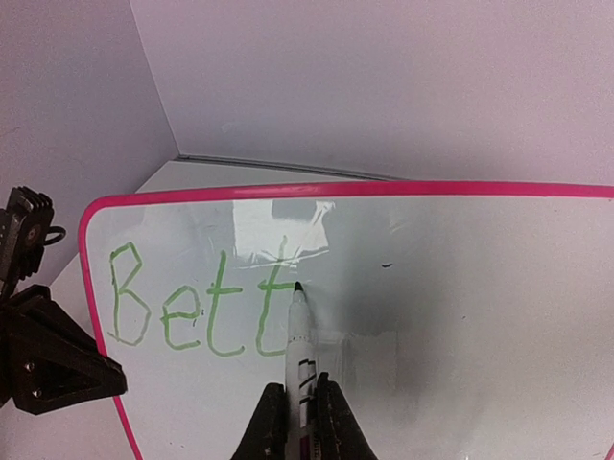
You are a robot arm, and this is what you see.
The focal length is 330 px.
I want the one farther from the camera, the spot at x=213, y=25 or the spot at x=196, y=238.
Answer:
the spot at x=213, y=25
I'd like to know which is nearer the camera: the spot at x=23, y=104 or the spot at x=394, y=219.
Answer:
the spot at x=394, y=219
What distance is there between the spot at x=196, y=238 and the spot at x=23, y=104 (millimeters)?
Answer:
521 millimeters
